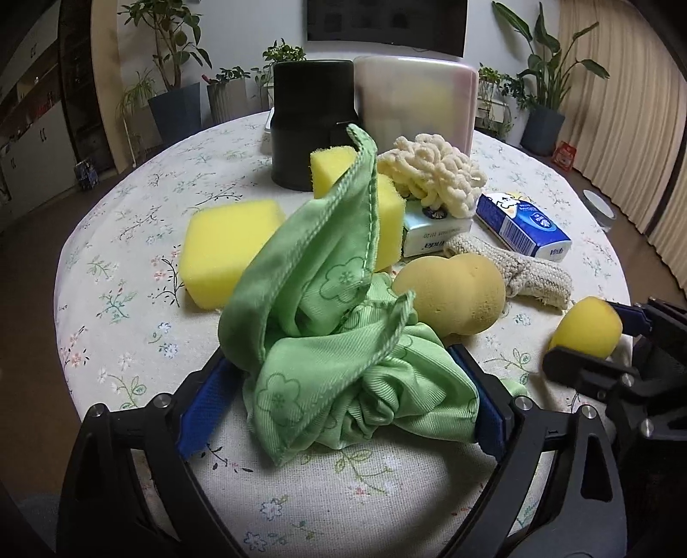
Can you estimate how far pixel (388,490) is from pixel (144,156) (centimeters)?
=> 262.9 centimeters
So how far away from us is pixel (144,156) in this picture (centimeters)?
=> 168.3 centimeters
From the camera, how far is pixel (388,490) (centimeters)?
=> 7.3 centimeters
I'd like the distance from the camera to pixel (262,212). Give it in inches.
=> 6.0 inches
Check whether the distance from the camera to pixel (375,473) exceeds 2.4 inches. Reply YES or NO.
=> YES
